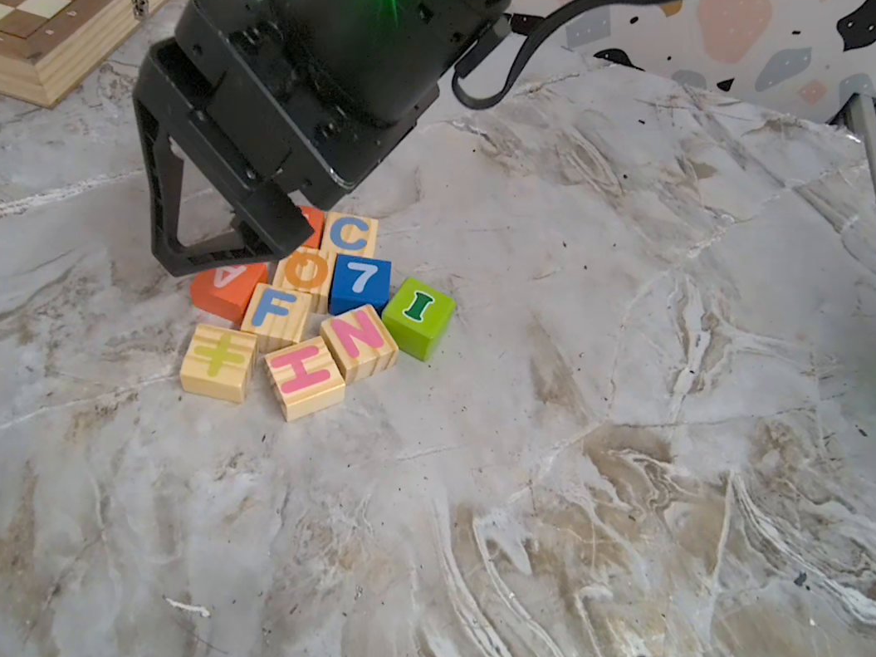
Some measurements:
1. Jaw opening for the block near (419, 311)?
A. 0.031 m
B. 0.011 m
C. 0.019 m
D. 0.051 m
A. 0.031 m
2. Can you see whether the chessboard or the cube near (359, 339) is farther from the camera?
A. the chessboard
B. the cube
A. the chessboard
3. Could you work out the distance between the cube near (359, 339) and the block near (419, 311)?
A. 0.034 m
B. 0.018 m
A. 0.034 m
